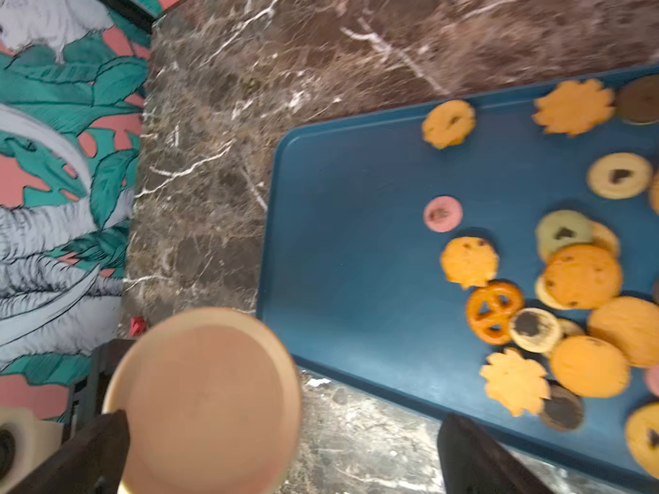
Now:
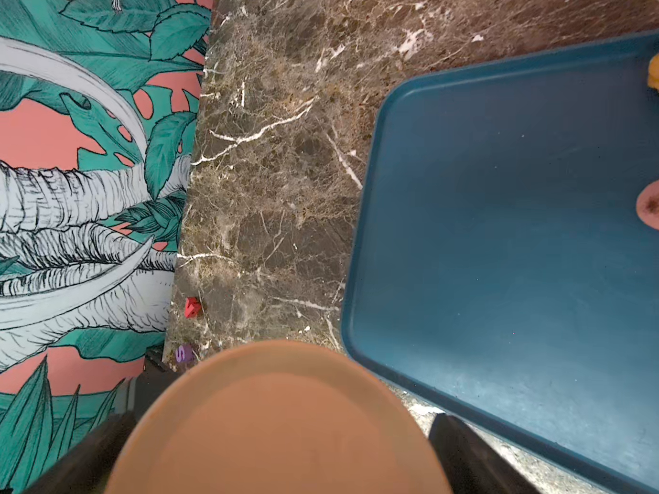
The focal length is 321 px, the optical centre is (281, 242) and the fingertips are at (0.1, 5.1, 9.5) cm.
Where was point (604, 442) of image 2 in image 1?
[420, 381]
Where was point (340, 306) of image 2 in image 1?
[256, 308]
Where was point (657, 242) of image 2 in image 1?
[435, 240]
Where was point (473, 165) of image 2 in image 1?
[338, 192]
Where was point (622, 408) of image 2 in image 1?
[424, 355]
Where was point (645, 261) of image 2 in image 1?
[429, 253]
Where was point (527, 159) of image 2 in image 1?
[368, 187]
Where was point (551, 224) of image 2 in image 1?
[381, 232]
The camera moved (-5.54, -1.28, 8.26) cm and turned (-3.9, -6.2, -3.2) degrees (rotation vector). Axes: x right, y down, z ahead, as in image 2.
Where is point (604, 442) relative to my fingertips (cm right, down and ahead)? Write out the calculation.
Same point in image 1: (420, 381)
Lens distortion: small
Without the rotation = (420, 381) rotated by (3.9, 6.2, 3.2) degrees = (451, 371)
Parallax in x = 451 − 604 = -153 px
Pixels from centre = 451 − 281 = 170 px
Depth = (focal length × move right − pixels from centre × move ahead) / parallax = (321 × (-5.54) − 170 × 8.26) / (-153) = (-1778.34 − 1404.2) / (-153) = -3182.54 / (-153) = 20.8 cm
Right of the camera ≈ 21.0 cm
Down from the camera ≈ 12.1 cm
Offset = (right, down, depth) − fingertips = (21.0, 12.1, 20.8) − (0.1, 5.1, 9.5) = (20.9, 7.0, 11.3) cm
Is that point where the fingertips would close? no
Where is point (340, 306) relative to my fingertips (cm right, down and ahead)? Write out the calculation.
Same point in image 1: (256, 308)
Lens distortion: small
Without the rotation = (256, 308) rotated by (3.9, 6.2, 3.2) degrees = (288, 285)
Parallax in x = 288 − 340 = -52 px
Pixels from centre = 288 − 281 = 7 px
Depth = (focal length × move right − pixels from centre × move ahead) / parallax = (321 × (-5.54) − 7 × 8.26) / (-52) = (-1778.34 − 57.82) / (-52) = -1836.16 / (-52) = 35.3 cm
Right of the camera ≈ 6.5 cm
Down from the camera ≈ 6.6 cm
Offset = (right, down, depth) − fingertips = (6.5, 6.6, 35.3) − (0.1, 5.1, 9.5) = (6.4, 1.5, 25.8) cm
Is that point where the fingertips would close? no
